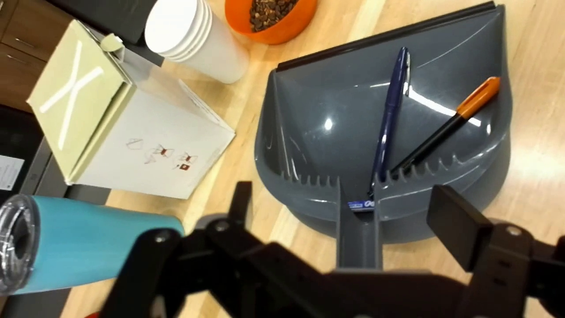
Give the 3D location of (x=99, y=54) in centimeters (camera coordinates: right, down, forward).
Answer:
(-17.2, -9.9, 30.5)

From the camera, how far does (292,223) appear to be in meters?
0.352

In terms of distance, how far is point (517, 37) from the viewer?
0.917 ft

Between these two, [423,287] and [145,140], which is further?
[145,140]

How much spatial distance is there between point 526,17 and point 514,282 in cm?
29.1

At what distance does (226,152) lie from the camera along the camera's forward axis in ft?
1.401

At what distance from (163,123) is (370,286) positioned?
29.1 cm

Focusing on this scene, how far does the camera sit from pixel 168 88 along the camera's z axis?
36.7 cm

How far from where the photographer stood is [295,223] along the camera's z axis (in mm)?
351

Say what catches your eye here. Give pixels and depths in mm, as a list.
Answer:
- blue pen (390, 115): 310 mm
- turquoise tumbler (101, 243): 325 mm
- blue label (362, 205): 295 mm
- black pen (435, 136): 288 mm
- grey dustpan (318, 115): 358 mm
- white box (149, 141): 334 mm

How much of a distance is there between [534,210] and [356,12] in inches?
10.31

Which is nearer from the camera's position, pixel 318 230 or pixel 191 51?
pixel 318 230

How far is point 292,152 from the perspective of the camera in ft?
1.195

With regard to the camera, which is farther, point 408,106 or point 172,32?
point 172,32

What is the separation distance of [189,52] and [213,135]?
98 mm

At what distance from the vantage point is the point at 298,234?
0.346 meters

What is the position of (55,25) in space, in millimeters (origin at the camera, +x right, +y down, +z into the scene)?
(-1064, -627, 1519)

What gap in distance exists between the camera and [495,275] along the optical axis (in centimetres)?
8.5
